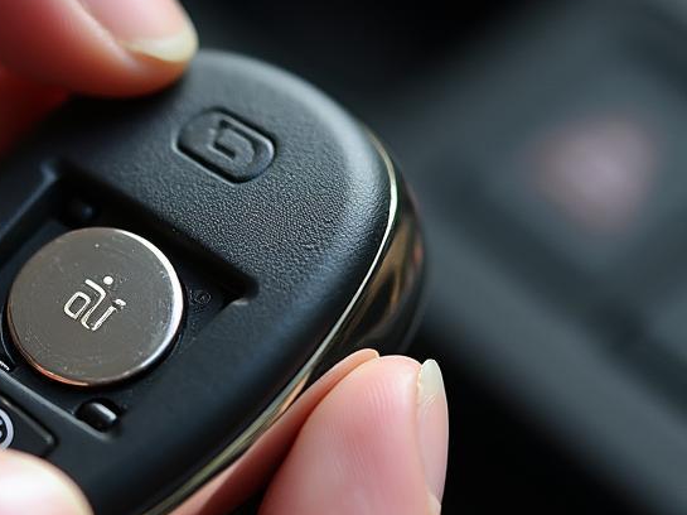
> How far should the jaws open to grab the round silver battery near (95, 307)?
about 0.8 in
